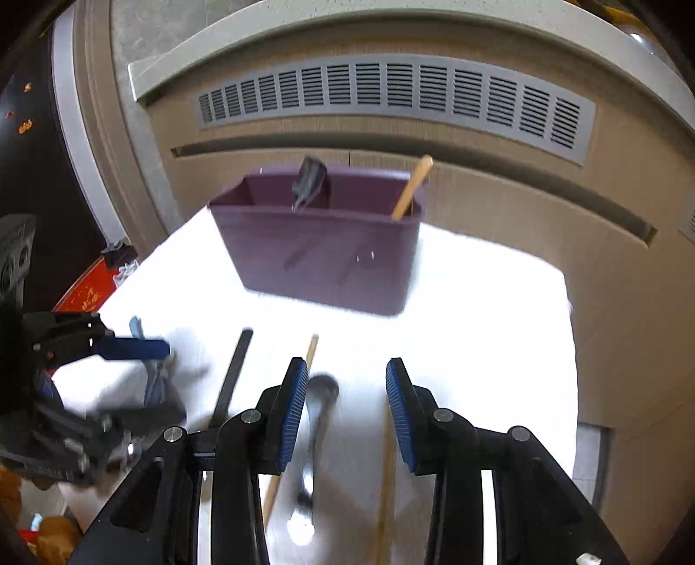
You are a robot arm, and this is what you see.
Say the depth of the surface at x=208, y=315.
Roughly 26.1 cm.
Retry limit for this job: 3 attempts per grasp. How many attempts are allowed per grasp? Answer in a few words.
3 attempts
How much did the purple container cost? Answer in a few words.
Can't tell from the photo.
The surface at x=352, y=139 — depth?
Roughly 30.7 cm.
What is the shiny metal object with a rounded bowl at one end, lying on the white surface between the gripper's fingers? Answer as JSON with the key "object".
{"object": "spoon"}
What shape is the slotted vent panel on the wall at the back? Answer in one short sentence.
It is a long, narrow strip that looks curved.
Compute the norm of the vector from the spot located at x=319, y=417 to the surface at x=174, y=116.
Roughly 59.4 cm.
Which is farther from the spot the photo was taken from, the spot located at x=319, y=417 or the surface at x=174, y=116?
The surface at x=174, y=116.
